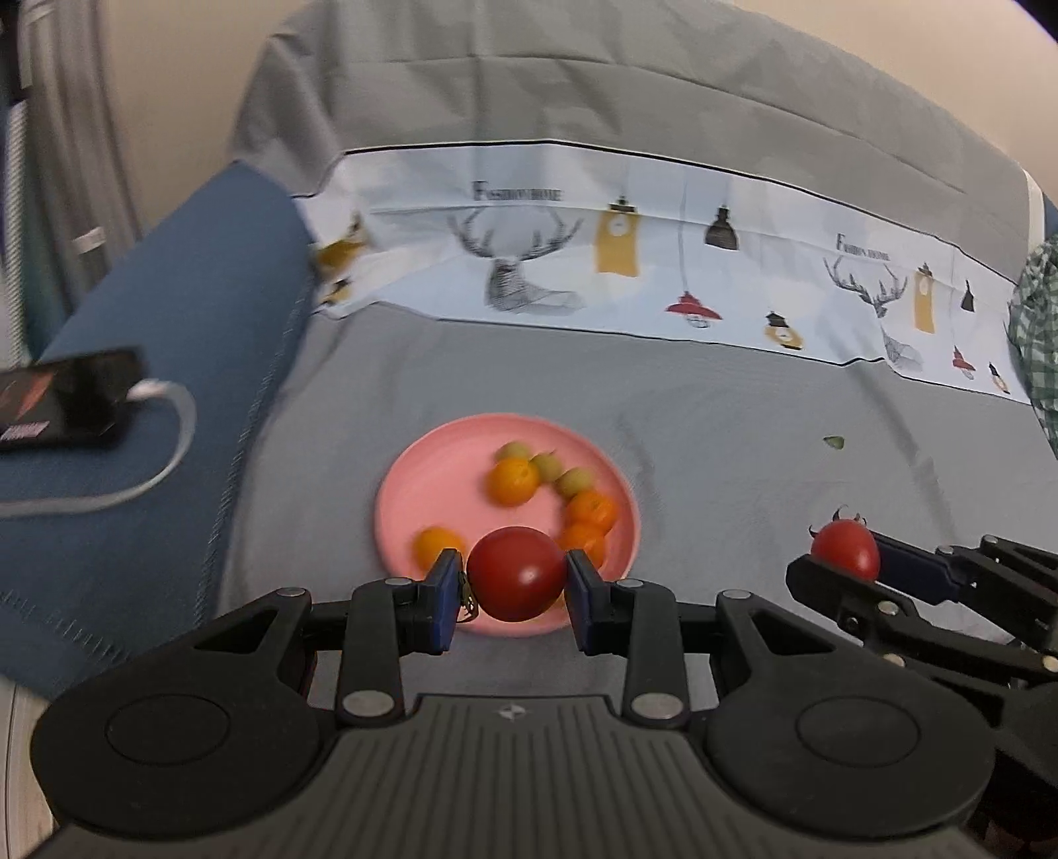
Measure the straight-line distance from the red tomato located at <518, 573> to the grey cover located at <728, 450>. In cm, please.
Approx. 39.1 centimetres.
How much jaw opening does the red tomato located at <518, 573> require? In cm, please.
Approx. 2.9 centimetres.
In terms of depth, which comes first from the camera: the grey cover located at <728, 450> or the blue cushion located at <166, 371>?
The blue cushion.
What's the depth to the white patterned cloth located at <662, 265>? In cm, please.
Approx. 65.5 centimetres.
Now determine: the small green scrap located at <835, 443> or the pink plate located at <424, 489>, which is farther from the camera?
The small green scrap.
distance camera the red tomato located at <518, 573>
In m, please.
Approx. 0.136 metres.
